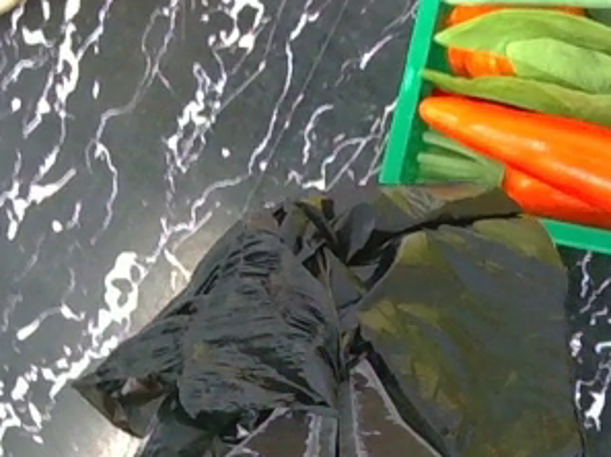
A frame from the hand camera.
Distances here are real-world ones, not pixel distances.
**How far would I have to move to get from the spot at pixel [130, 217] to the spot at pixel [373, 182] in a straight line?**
0.163 meters

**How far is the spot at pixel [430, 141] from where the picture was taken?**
0.461 meters

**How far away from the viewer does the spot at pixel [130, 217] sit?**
0.541 meters

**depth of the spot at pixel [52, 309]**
0.546 meters

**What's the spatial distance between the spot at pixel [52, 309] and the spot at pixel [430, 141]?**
0.276 meters

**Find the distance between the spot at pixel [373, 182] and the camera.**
0.507 meters

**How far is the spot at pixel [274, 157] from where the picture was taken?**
0.524 meters

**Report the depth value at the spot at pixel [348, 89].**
0.518 meters

